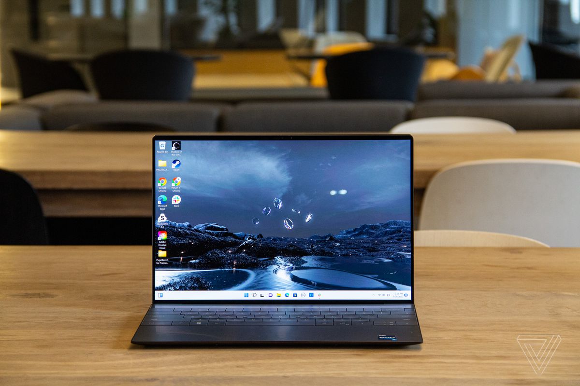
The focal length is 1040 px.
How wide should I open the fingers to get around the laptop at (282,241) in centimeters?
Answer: ~28.9 centimetres
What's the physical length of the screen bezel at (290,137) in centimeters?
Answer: ~29.4 centimetres
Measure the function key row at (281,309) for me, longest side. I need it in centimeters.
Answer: ~29.3 centimetres
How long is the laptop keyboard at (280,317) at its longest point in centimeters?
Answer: ~29.9 centimetres
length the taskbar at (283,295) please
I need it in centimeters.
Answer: ~28.8 centimetres
